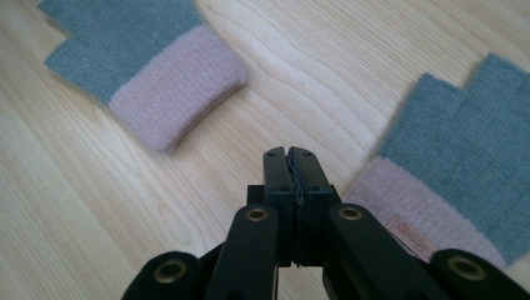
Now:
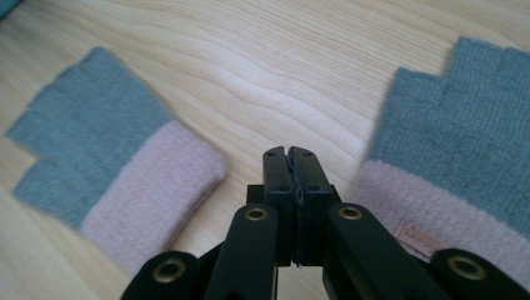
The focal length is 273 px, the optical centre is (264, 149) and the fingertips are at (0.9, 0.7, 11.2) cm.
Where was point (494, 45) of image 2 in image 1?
[519, 69]
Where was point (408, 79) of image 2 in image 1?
[431, 86]
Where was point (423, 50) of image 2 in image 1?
[451, 58]
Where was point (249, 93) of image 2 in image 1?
[275, 67]
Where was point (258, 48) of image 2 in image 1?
[291, 22]
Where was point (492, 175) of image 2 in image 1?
[483, 190]
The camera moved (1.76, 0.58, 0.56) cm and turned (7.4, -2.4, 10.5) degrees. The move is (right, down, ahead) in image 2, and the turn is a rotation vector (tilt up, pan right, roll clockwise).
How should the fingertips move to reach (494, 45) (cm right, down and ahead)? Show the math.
Match in image 1: (519, 69)
Lens distortion: small
With the camera's turn undone = (519, 69) rotated by (-7.4, 2.4, -10.5) degrees = (514, 58)
Disparity in x = 514 - 494 = 20 px
Pixels from centre = 514 - 264 = 250 px
Depth = (focal length * move right - pixels from centre * move ahead) / disparity = (273 * 1.76 - 250 * 0.56) / 20 = (480.48 - 140) / 20 = 340.48 / 20 = 17.0 cm
Right of the camera: about 14.5 cm
Down from the camera: about -6.6 cm
From the fingertips = (right, down, depth) - fingertips = (14.5, -6.6, 17.0) - (0.9, 0.7, 11.2) = (13.6, -7.3, 5.8) cm
If I closed now, would that point be between the fingertips? no
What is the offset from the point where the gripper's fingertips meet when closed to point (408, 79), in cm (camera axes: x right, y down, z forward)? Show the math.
Match in image 1: (431, 86)
Lens distortion: small
With the camera's turn undone = (431, 86) rotated by (-7.4, 2.4, -10.5) degrees = (431, 91)
Disparity in x = 431 - 408 = 23 px
Pixels from centre = 431 - 264 = 167 px
Depth = (focal length * move right - pixels from centre * move ahead) / disparity = (273 * 1.76 - 167 * 0.56) / 23 = (480.48 - 93.52) / 23 = 386.96 / 23 = 16.8 cm
Right of the camera = (x - centre x) * depth / focal length = (408 - 264) * 16.8 / 273 = 8.9 cm
Down from the camera = (y - centre y) * depth / focal length = (79 - 149) * 16.8 / 273 = -4.3 cm
From the fingertips = (right, down, depth) - fingertips = (8.9, -4.3, 16.8) - (0.9, 0.7, 11.2) = (8.0, -5.0, 5.6) cm
If I closed now, would that point be between the fingertips? no
